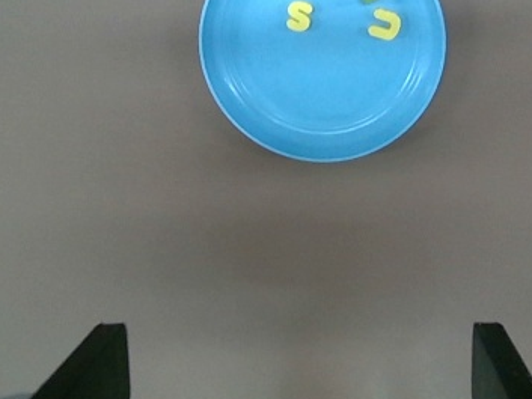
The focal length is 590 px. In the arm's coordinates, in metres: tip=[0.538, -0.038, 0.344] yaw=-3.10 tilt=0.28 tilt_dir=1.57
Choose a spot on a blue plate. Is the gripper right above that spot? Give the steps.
Blue plate: at (320, 89)
Spot straight below the gripper: (330, 42)
Gap right in the picture ≈ -0.009 m
Gap up in the picture ≈ -0.040 m
Picture right, in the arm's axes = (cos(yaw), sin(yaw)) = (cos(-3.10), sin(-3.10)) = (-0.999, -0.042)
Picture up, in the arm's axes = (-sin(yaw), cos(yaw)) = (0.042, -0.999)
Move = gap right · picture right + gap up · picture up = -0.009 · (-0.999, -0.042) + (-0.040) · (0.042, -0.999) = (0.007, 0.040) m
Target = tip + move = (0.538, -0.038) + (0.007, 0.040) = (0.545, 0.002) m
Distance to move = √(0.007² + 0.040²) = 0.041 m
Lined up (within 0.02 m)? 0.041 ≥ 0.02, so no
